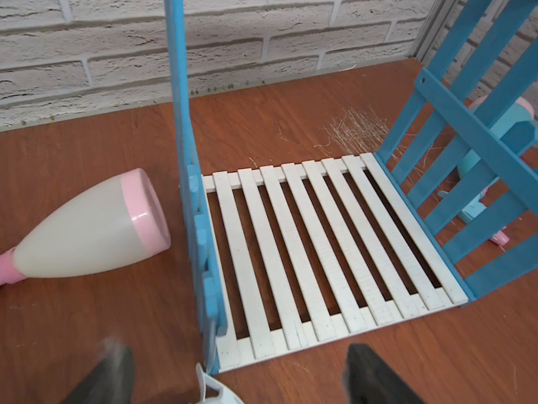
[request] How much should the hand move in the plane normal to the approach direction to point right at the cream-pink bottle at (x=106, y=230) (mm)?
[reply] It's 121 millimetres to the left and 58 millimetres down.
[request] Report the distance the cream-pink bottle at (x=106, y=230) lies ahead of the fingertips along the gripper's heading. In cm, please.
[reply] Estimated 15.4 centimetres.
